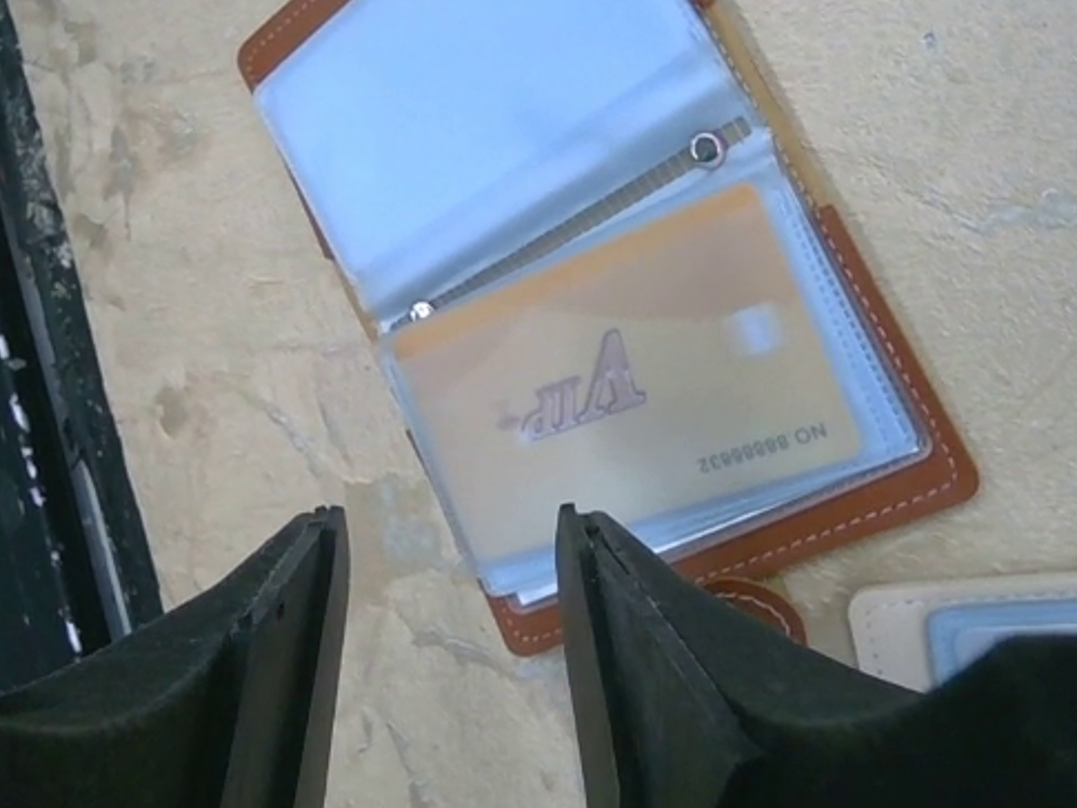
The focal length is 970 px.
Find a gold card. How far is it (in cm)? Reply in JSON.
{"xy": [622, 385], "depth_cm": 19.3}
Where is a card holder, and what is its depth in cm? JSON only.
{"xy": [627, 320], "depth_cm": 19.2}
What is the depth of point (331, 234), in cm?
22.1
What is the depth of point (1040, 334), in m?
0.165
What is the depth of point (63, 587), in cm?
29.0
